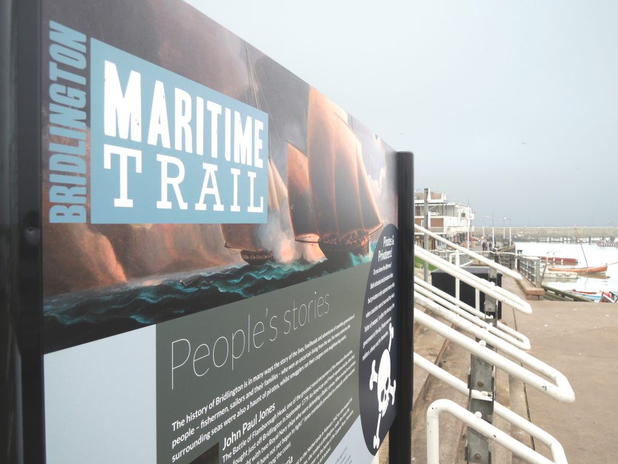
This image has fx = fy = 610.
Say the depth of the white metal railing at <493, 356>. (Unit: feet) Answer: approx. 8.9 feet
